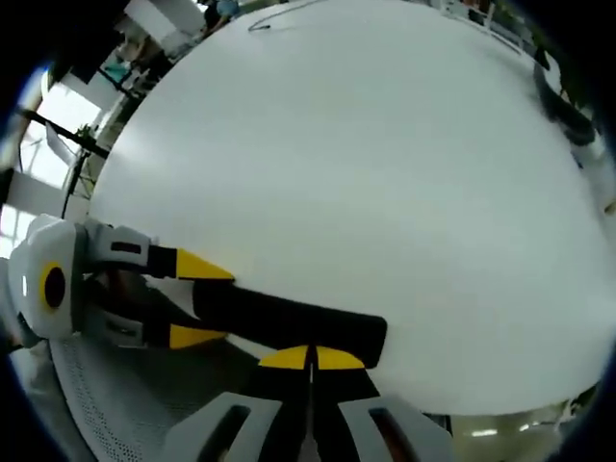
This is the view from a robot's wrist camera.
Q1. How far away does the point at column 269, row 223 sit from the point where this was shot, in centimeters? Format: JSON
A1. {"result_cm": 16.5}

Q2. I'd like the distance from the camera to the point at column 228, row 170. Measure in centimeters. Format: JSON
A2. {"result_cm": 18.9}

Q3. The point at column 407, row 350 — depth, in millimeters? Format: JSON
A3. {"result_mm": 121}

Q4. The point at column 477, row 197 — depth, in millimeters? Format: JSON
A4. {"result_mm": 124}

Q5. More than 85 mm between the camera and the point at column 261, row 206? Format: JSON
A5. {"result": true}

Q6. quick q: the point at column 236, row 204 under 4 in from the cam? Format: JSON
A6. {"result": false}

